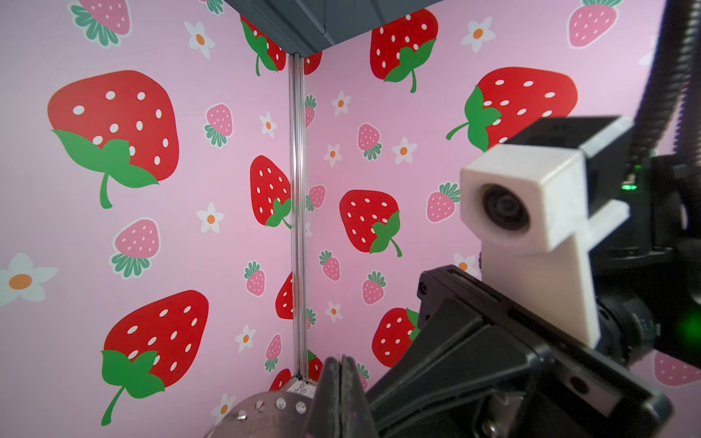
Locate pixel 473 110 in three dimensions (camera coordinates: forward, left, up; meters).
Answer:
(0.543, -0.297, 0.249)

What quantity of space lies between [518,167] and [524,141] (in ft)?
0.048

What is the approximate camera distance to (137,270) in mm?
435

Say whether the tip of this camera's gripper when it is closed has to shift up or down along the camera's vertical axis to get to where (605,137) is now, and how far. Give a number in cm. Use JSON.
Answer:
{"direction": "up", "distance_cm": 7.8}

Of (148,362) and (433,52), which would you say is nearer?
(148,362)

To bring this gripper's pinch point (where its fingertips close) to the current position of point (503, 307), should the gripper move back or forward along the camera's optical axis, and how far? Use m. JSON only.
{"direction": "forward", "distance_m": 0.029}

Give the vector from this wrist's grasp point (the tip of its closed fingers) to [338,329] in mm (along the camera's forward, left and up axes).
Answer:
(668, 5, -236)

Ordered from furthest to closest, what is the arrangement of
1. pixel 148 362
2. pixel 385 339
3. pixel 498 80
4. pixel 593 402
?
1. pixel 385 339
2. pixel 498 80
3. pixel 148 362
4. pixel 593 402

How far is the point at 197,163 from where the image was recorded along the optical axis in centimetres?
52.5

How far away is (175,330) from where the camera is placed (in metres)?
0.490

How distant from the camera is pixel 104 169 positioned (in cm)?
39.4

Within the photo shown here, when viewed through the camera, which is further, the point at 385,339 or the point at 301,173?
the point at 301,173

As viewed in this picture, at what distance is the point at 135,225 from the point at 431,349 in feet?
1.699

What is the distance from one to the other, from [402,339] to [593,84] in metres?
0.641

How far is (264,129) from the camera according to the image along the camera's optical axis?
682mm

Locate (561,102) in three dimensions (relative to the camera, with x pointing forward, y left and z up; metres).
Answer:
(0.472, -0.428, 0.231)

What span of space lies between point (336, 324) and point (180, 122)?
0.631 meters

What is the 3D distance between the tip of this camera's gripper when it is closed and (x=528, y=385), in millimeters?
79

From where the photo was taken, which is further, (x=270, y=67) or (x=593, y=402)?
(x=270, y=67)

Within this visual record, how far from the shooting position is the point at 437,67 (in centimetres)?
57.5

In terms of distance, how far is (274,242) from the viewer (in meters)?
0.728

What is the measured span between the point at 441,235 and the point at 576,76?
371 millimetres

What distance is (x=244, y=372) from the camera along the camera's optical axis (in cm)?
63.9

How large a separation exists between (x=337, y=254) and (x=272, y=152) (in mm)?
342

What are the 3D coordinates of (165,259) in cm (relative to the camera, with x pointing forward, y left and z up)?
(47.6, 33.8, -5.2)

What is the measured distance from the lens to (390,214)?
0.654 metres

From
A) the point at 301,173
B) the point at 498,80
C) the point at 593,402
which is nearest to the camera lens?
the point at 593,402
